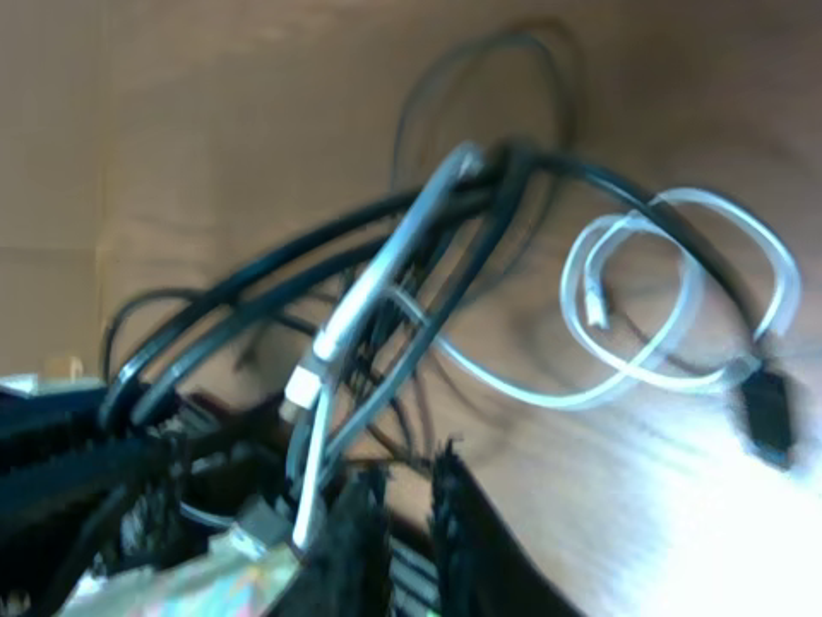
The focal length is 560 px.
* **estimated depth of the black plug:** 0.25 m
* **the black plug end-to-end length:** 0.04 m
